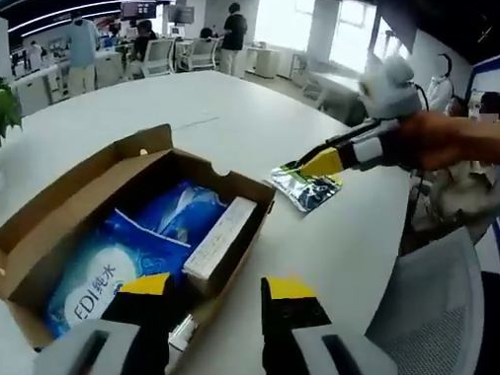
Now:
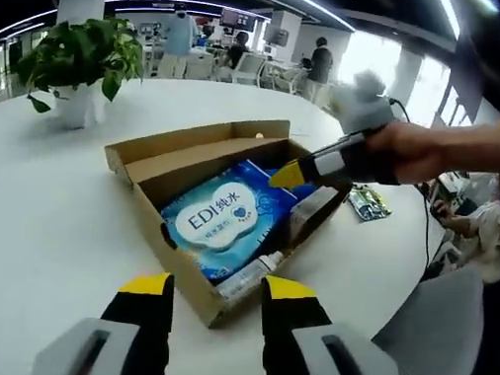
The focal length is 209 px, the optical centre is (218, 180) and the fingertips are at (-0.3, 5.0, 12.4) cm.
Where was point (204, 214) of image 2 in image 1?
[85, 302]
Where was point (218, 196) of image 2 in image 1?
[93, 275]
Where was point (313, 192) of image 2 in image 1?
[220, 218]
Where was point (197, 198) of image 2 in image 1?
[75, 282]
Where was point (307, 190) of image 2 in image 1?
[210, 221]
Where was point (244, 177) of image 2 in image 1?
[117, 235]
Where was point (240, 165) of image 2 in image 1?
[108, 222]
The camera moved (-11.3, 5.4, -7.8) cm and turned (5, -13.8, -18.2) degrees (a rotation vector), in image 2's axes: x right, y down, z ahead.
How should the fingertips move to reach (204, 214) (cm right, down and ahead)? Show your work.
In image 1: (85, 302)
Lens distortion: too large to triangulate
Estimated depth ≈ 25.5 cm
Right of the camera = (x − centre x) × depth ÷ focal length = (204 − 218) × 25.5 ÷ 209 = -1.7 cm
Down from the camera = (y − centre y) × depth ÷ focal length = (214 − 180) × 25.5 ÷ 209 = 4.1 cm
Offset = (right, down, depth) − fingertips = (-1.7, 4.1, 25.5) − (-0.3, 5.0, 12.4) = (-1.4, -0.9, 13.1) cm
Would the fingertips close on that exact spot? no
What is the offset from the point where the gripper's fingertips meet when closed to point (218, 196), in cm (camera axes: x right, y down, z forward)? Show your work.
In image 1: (93, 275)
Lens distortion: too large to triangulate
Estimated depth ≈ 27.2 cm
Right of the camera = (x − centre x) × depth ÷ focal length = (218 − 218) × 27.2 ÷ 209 = 0.0 cm
Down from the camera = (y − centre y) × depth ÷ focal length = (196 − 180) × 27.2 ÷ 209 = 2.1 cm
Offset = (right, down, depth) − fingertips = (0.0, 2.1, 27.2) − (-0.3, 5.0, 12.4) = (0.3, -2.9, 14.8) cm
Would the fingertips close on that exact spot? no
